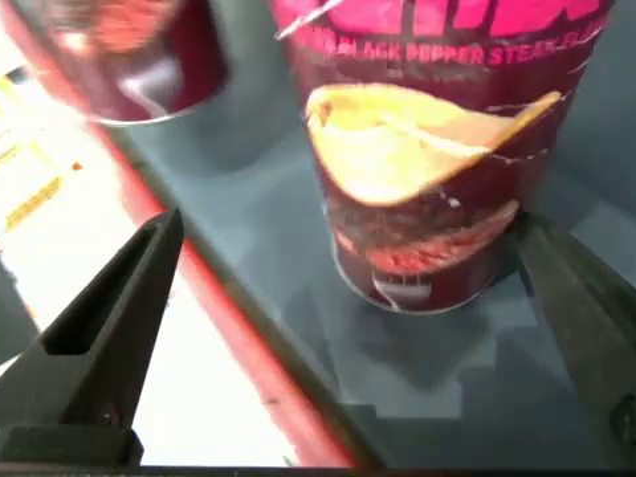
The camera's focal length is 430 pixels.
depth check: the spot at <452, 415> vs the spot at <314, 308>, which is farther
The spot at <314, 308>.
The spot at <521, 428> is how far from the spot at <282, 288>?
0.101 m.
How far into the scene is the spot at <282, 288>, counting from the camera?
0.184 m.
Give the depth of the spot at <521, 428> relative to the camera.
0.142 m.
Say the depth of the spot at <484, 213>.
0.109 m.
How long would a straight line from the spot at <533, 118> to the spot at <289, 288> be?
0.121 m.
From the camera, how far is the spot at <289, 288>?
0.184 m.
